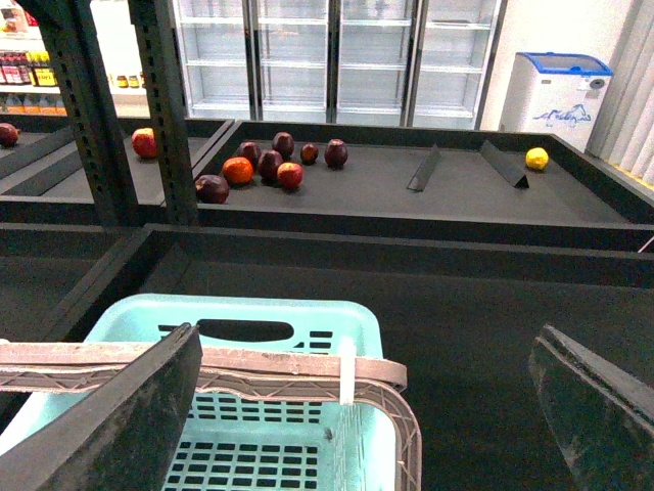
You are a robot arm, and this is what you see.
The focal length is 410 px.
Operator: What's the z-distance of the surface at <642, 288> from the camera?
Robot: 797mm
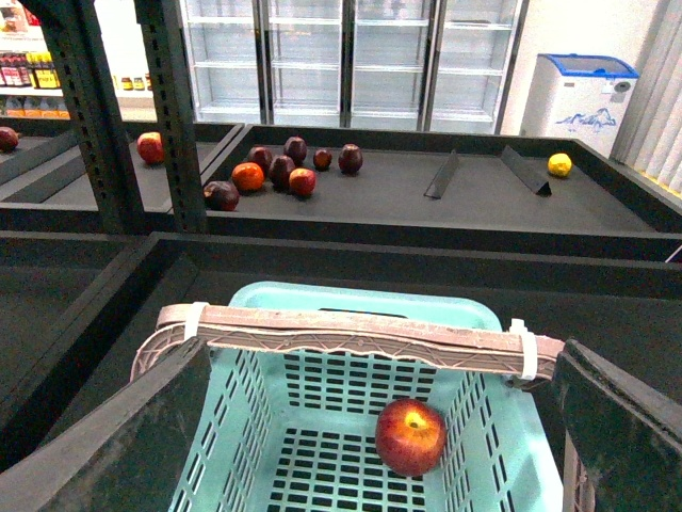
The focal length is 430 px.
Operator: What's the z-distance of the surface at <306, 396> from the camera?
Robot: 547mm
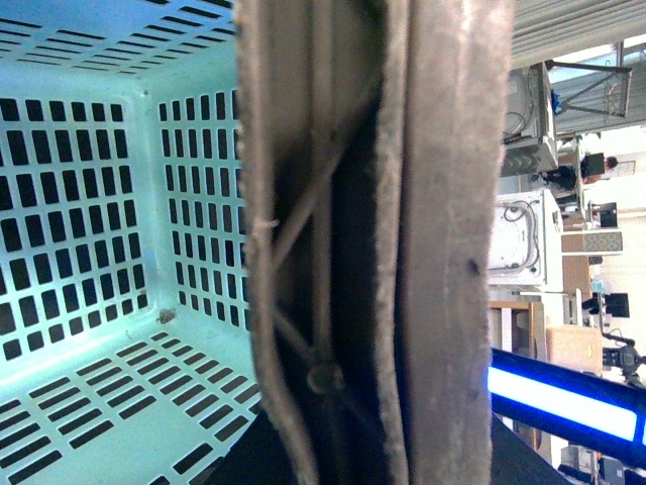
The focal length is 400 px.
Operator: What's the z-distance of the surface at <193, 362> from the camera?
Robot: 325mm
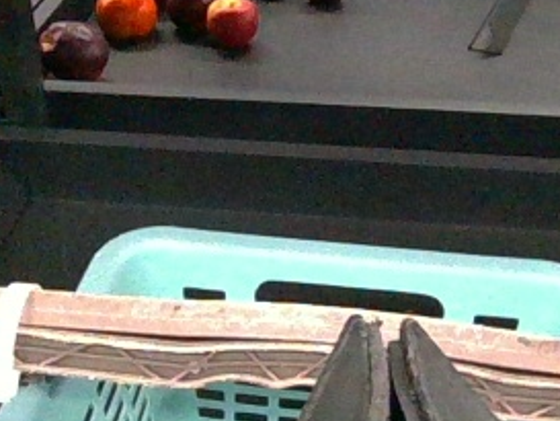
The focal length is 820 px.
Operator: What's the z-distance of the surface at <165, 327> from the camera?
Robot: 259mm
